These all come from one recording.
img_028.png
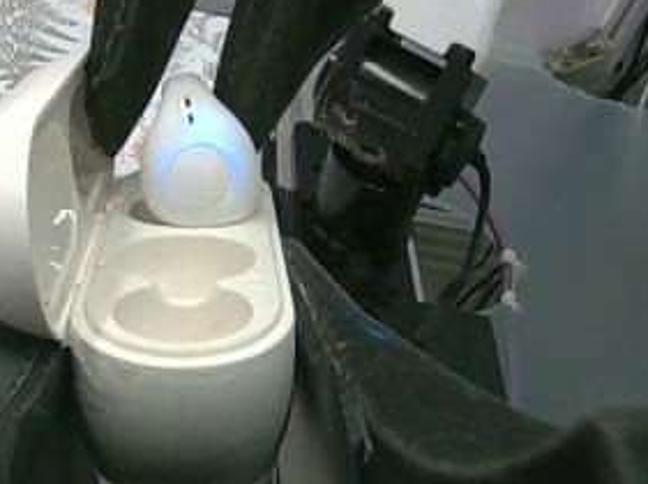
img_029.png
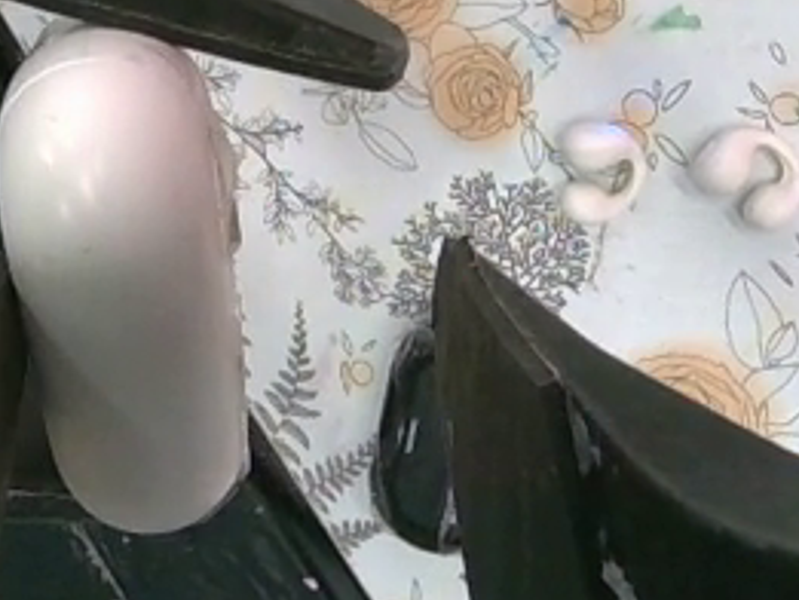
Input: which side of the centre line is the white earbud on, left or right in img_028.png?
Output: left
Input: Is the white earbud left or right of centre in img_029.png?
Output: right
